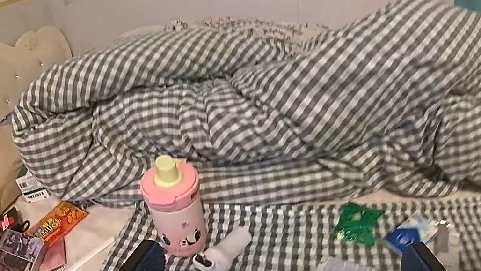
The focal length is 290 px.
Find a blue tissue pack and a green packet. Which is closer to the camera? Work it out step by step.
Blue tissue pack: at (408, 234), depth ≈ 39.5 cm
Green packet: at (357, 222), depth ≈ 43.9 cm
Depths: 39.5 < 43.9
Answer: blue tissue pack
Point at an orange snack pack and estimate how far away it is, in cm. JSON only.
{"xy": [57, 220], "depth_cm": 45.9}
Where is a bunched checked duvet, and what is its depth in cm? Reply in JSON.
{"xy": [294, 103], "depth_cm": 40.7}
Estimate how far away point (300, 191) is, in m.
0.483
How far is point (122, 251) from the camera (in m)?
0.399
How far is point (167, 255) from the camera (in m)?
0.426
